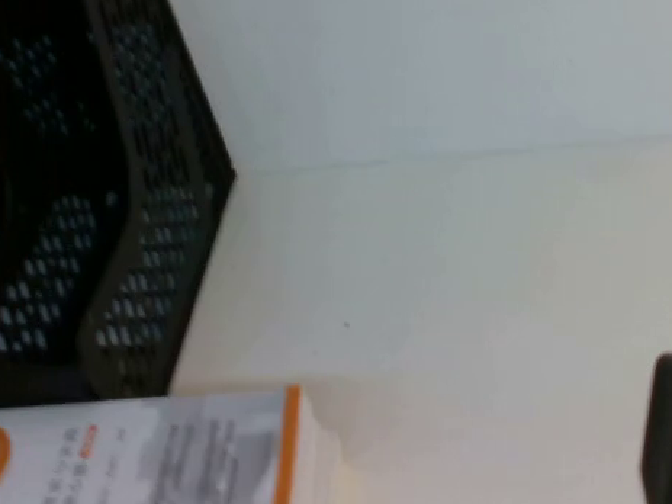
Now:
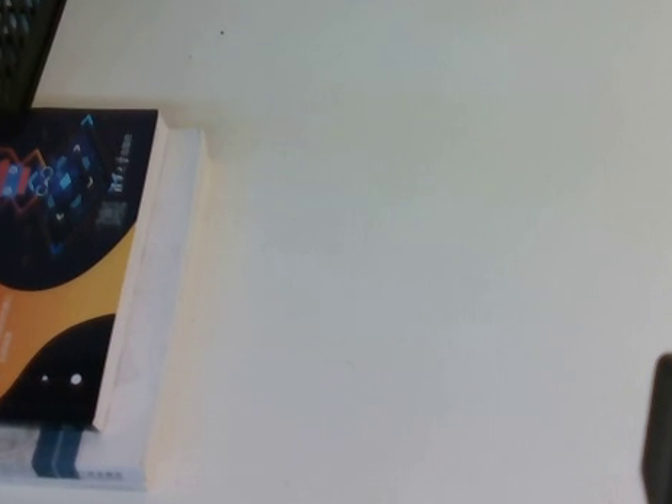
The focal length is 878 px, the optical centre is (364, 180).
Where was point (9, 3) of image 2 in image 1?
[142, 313]
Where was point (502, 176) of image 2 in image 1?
hidden
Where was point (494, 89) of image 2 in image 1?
[644, 357]
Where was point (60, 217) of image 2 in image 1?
out of view
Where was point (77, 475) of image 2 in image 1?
out of view
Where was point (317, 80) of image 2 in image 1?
[449, 363]
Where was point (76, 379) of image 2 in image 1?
out of view
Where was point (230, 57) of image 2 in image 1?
[357, 346]
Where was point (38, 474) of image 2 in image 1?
out of view
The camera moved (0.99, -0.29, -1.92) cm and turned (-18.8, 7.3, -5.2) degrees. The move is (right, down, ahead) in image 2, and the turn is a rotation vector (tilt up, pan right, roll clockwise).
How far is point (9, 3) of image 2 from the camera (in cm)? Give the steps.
Match in image 1: (142, 313)
Lens distortion: small
Without the rotation = (142, 313) rotated by (18.8, -7.3, 5.2) degrees = (17, -6)
Shift in y = -6 - 3 = -9 px, too small to triangulate
Estimated depth ≈ 51.8 cm
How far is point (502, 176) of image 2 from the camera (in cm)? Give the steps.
Match in image 1: hidden, so can't triangulate
Estimated depth ≈ 50.4 cm
